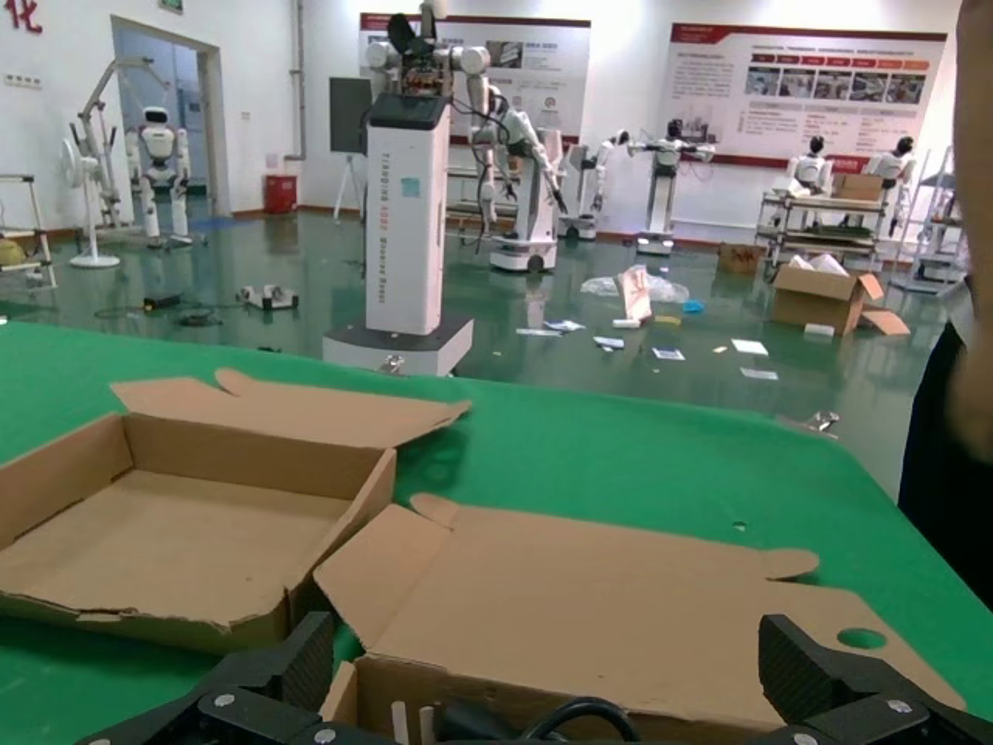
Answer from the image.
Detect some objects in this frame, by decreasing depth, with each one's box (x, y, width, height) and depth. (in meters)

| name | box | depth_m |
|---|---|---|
| red box | [264, 175, 34, 39] | 6.739 |
| white humanoid robot | [560, 130, 70, 111] | 6.548 |
| white humanoid robot | [628, 120, 87, 136] | 6.469 |
| red white wall poster | [360, 14, 231, 126] | 6.312 |
| red white wall poster | [663, 23, 283, 149] | 6.116 |
| white humanoid robot | [771, 135, 62, 92] | 5.769 |
| white humanoid robot | [864, 137, 53, 100] | 5.634 |
| white humanoid robot | [126, 107, 66, 140] | 5.321 |
| clear plastic bag | [580, 275, 110, 29] | 4.974 |
| white standing fan | [61, 140, 60, 129] | 4.954 |
| white humanoid robot | [472, 85, 94, 187] | 4.744 |
| open cardboard box | [771, 265, 138, 70] | 4.489 |
| metal cart | [0, 174, 57, 118] | 4.231 |
| white mobile robot | [323, 2, 166, 374] | 2.446 |
| open cardboard box | [0, 371, 469, 281] | 0.472 |
| open cardboard box | [315, 495, 647, 250] | 0.341 |

